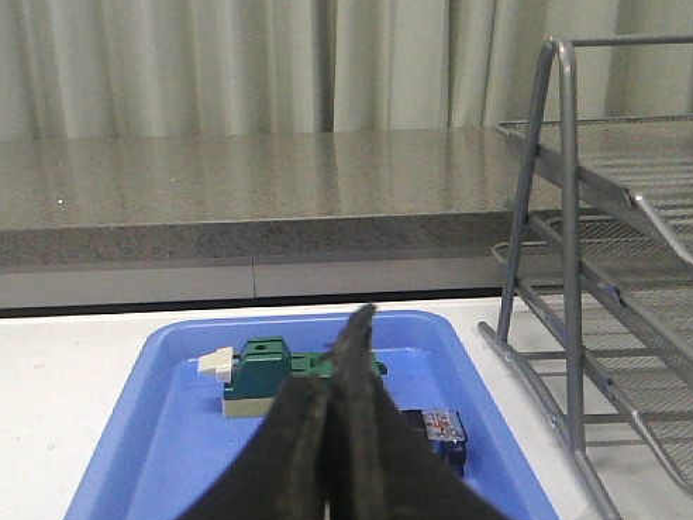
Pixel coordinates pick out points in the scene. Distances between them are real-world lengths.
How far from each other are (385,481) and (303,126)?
1215 millimetres

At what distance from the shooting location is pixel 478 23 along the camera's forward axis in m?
1.21

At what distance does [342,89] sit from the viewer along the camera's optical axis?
1242 millimetres

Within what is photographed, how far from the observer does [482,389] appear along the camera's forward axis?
0.50 meters

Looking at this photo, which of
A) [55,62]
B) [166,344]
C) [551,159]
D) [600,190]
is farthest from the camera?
[55,62]

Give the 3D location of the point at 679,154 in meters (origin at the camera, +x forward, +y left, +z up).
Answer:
(0.651, -0.307, 0.098)

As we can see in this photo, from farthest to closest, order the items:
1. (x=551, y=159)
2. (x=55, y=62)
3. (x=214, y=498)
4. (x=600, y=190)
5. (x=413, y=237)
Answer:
(x=55, y=62), (x=413, y=237), (x=551, y=159), (x=600, y=190), (x=214, y=498)

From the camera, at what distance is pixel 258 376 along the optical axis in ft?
1.67

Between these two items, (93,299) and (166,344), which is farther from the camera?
(93,299)

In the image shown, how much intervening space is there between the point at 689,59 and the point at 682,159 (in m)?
0.75

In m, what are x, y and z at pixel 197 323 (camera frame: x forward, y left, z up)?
(0.615, 0.133, -0.057)

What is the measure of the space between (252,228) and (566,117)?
14.36 inches

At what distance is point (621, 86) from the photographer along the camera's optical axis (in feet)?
4.31

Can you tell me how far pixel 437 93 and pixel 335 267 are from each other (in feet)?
2.09

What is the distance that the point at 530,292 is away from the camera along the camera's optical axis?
556 mm

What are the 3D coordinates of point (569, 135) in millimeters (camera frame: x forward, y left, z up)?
(431, -137, 76)

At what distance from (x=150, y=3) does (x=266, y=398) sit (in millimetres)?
884

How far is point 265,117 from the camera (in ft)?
4.20

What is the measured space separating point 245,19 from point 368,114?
276 millimetres

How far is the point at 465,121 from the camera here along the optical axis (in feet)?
4.19

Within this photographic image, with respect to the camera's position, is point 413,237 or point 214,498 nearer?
point 214,498

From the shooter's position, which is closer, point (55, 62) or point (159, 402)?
point (159, 402)

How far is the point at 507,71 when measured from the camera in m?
1.25
